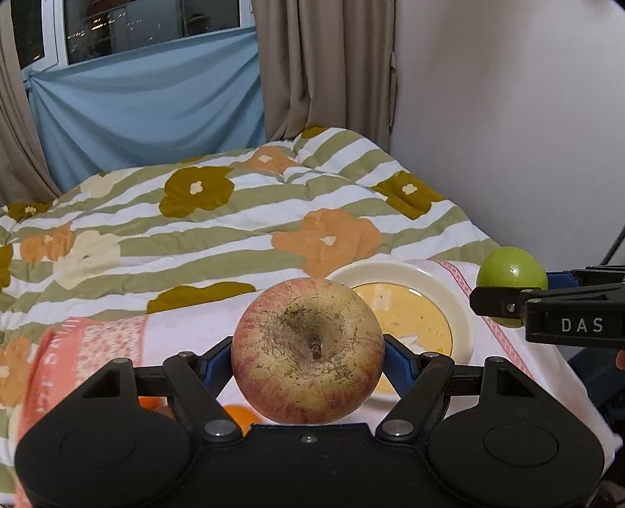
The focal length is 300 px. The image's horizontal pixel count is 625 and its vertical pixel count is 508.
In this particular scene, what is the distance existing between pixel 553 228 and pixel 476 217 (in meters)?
0.355

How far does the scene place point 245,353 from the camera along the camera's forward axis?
0.371 ft

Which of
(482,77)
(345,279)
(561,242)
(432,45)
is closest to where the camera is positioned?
(345,279)

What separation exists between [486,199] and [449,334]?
851mm

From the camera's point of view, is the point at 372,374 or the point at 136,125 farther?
the point at 136,125

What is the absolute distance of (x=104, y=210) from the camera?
2.857ft

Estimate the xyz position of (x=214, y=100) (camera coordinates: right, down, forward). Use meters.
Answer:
(-0.460, -0.737, 1.254)

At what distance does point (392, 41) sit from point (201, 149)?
1.076 meters

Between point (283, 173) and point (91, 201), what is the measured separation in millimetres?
775

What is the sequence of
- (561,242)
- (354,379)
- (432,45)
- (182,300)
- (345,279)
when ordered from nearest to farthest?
(354,379)
(345,279)
(182,300)
(561,242)
(432,45)

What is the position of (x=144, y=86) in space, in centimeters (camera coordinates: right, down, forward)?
(-76.5, -78.9, 107.1)

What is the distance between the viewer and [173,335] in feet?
1.125

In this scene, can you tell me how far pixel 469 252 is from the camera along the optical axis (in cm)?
69.4

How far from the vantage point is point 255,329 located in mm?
117

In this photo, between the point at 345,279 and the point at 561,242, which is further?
the point at 561,242

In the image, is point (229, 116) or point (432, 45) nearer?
point (432, 45)

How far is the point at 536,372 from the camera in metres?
0.290

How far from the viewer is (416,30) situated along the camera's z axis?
3.222 feet

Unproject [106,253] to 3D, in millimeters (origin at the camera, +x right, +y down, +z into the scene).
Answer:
(-580, -11, 707)

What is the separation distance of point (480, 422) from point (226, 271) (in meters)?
0.672

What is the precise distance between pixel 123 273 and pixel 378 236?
688mm

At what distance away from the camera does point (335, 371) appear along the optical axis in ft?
0.359

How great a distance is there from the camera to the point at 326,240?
0.769m
